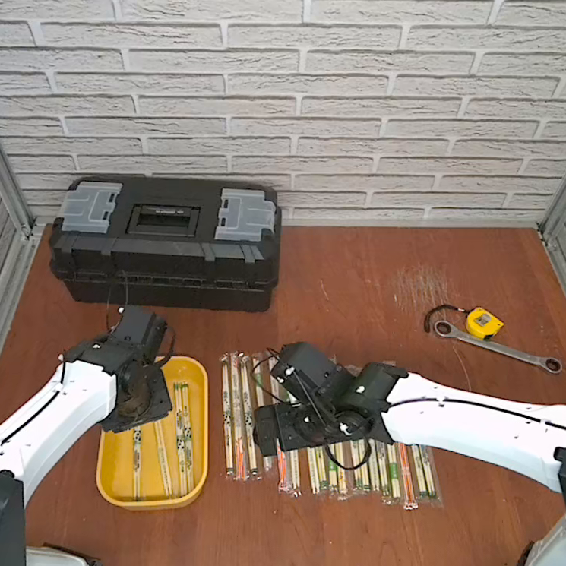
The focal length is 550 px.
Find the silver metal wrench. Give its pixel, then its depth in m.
(447, 330), 1.053 m
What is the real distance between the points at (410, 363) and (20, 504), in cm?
73.9
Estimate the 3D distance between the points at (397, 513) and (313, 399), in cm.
33.2
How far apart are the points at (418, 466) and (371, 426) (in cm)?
34.3
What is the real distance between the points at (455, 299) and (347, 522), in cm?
50.0
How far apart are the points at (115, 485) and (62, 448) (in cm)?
36.7
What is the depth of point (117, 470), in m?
0.880
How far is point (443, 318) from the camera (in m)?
1.076
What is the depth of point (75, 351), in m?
0.632
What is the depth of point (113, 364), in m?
0.615
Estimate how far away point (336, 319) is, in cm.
107.7
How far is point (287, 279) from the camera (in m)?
1.137
